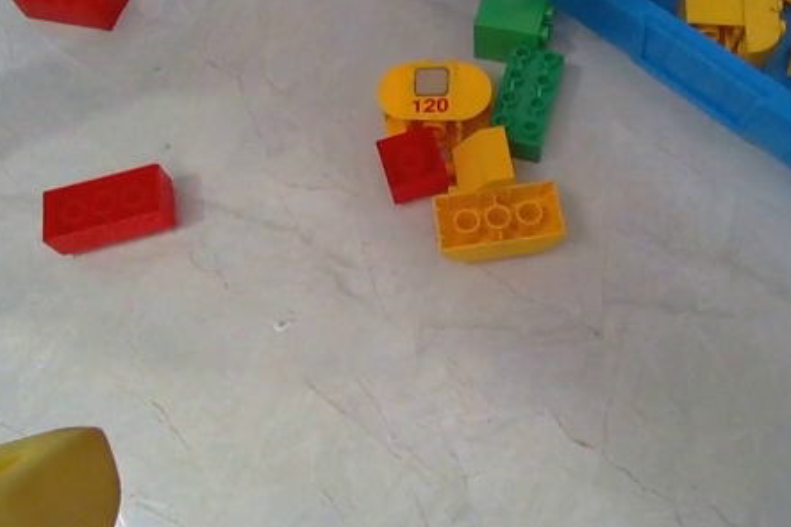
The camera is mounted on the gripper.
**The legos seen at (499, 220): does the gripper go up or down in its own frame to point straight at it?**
down

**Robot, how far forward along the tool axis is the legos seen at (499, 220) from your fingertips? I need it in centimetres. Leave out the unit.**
25.5

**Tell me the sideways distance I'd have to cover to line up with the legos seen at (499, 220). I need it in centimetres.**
right: 2.2

